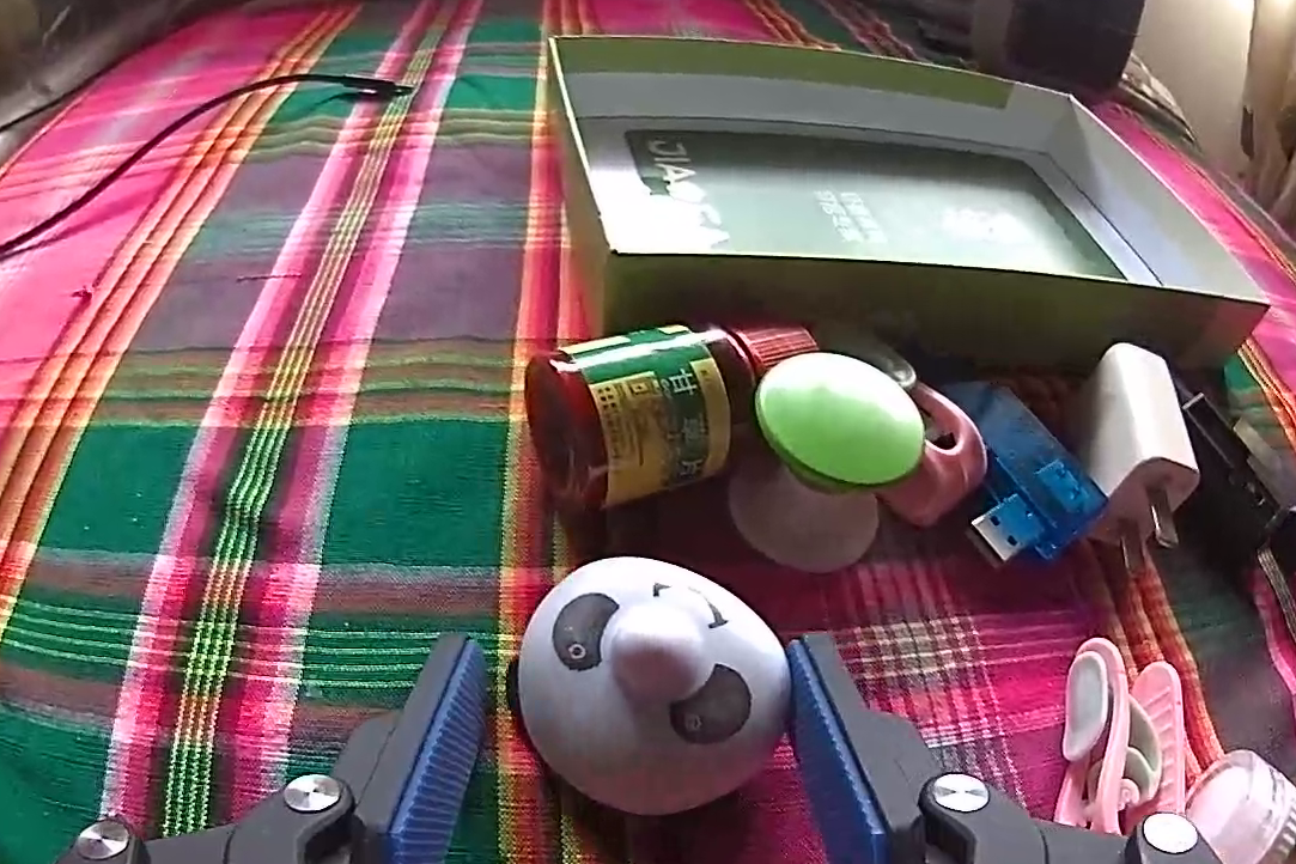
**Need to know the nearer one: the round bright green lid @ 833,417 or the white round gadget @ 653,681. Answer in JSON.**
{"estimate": "white round gadget"}

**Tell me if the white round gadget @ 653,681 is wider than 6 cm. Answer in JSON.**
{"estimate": false}

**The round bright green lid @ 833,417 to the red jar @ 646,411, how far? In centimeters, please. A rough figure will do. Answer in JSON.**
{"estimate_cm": 3}

